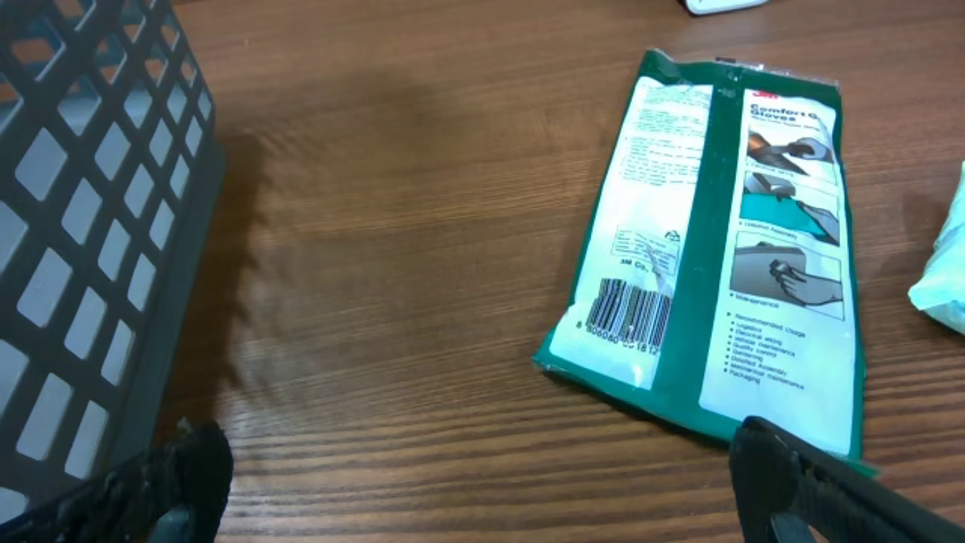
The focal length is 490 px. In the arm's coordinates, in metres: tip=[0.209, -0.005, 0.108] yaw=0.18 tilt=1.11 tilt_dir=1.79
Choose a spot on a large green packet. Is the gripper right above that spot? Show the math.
Large green packet: at (704, 331)
Going straight down, the gripper lands: below the picture
Error right in the picture ~ 0.095 m
Error up in the picture ~ 0.085 m
Picture right, in the arm's axes = (cos(yaw), sin(yaw)) = (cos(0.18), sin(0.18)) = (0.984, 0.179)
Picture up, in the arm's axes = (-sin(yaw), cos(yaw)) = (-0.179, 0.984)
Move = error right * picture right + error up * picture up = 0.095 * (0.984, 0.179) + 0.085 * (-0.179, 0.984) = (0.078, 0.101) m
Goal = tip + move = (0.209, -0.005) + (0.078, 0.101) = (0.287, 0.096) m
Length of the move = sqrt(0.078**2 + 0.101**2) = 0.128 m
Lined up (within 0.02 m)? 0.128 >= 0.02, so no
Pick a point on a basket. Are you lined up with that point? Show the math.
Basket: at (112, 160)
Going straight down, the gripper lands: below the picture
Error right in the picture ~ -0.165 m
Error up in the picture ~ 0.133 m
Picture right, in the arm's axes = (cos(yaw), sin(yaw)) = (cos(0.18), sin(0.18)) = (0.984, 0.179)
Picture up, in the arm's axes = (-sin(yaw), cos(yaw)) = (-0.179, 0.984)
Move = error right * picture right + error up * picture up = -0.165 * (0.984, 0.179) + 0.133 * (-0.179, 0.984) = (-0.186, 0.101) m
Goal = tip + move = (0.209, -0.005) + (-0.186, 0.101) = (0.023, 0.096) m
Length of the move = sqrt((-0.186)**2 + 0.101**2) = 0.212 m
Lined up (within 0.02 m)? 0.212 >= 0.02, so no
